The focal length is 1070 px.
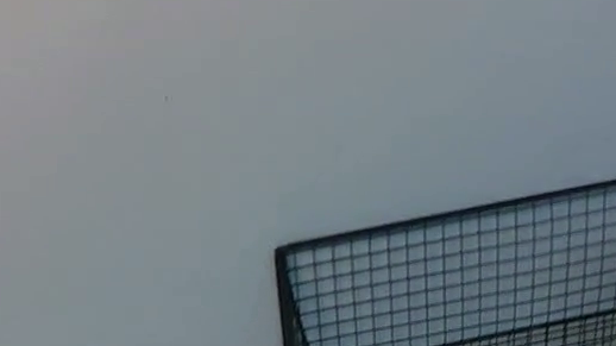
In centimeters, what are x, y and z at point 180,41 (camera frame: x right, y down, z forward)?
(-7.2, -7.4, 61.1)

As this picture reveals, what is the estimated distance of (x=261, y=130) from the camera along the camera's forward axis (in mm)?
651

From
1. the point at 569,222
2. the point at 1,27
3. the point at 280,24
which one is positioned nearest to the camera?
the point at 1,27

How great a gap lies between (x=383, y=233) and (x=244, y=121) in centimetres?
13.0

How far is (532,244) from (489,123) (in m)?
0.106

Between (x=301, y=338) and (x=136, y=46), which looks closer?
(x=136, y=46)

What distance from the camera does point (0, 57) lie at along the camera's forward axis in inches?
23.06

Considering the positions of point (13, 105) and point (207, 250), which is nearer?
point (13, 105)

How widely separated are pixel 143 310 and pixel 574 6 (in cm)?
32.9

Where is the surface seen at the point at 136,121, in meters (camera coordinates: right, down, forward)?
(-0.100, -0.030, 0.625)

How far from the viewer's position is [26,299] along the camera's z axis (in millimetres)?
658

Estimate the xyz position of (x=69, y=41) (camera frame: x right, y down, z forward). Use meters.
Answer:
(-0.131, -0.072, 0.592)

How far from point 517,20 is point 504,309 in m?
0.216

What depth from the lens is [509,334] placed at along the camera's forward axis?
0.779 m

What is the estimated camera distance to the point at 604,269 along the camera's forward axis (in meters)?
0.779

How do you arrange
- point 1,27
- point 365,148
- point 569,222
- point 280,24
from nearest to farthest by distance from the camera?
1. point 1,27
2. point 280,24
3. point 365,148
4. point 569,222

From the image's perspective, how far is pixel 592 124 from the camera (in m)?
0.718

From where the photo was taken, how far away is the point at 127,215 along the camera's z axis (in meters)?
0.651

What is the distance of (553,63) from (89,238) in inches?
12.16

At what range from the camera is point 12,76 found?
59.3 cm

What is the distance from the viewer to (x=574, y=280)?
2.546ft

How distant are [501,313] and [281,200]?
0.200 m

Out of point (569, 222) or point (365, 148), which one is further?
point (569, 222)
